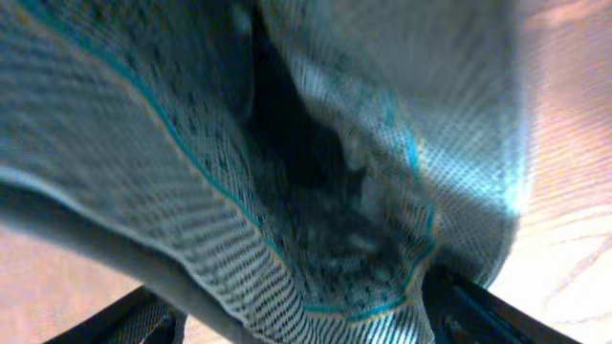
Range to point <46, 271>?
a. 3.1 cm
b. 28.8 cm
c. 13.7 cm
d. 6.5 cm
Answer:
b
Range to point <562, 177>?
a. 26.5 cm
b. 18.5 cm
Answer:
a
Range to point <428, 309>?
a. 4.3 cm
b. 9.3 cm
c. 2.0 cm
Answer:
b
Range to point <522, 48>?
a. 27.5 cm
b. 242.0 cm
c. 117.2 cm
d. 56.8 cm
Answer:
a
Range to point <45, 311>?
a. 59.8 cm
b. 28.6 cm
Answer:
b
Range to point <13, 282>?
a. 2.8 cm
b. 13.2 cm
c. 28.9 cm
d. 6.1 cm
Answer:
c
